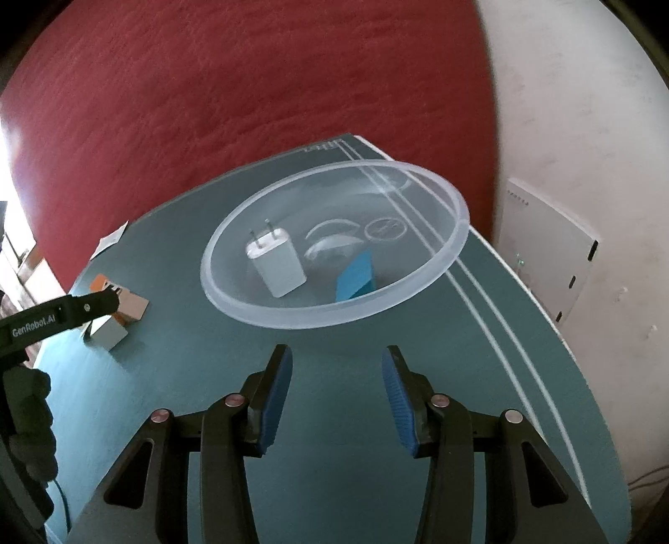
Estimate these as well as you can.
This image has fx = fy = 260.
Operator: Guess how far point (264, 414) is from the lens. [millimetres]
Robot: 71 millimetres
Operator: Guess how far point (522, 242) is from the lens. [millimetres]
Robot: 708 millimetres
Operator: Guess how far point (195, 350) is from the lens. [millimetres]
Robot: 177 millimetres
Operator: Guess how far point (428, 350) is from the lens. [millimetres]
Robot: 140 millimetres
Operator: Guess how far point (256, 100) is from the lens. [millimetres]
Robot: 470 millimetres
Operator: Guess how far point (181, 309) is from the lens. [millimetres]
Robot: 218 millimetres
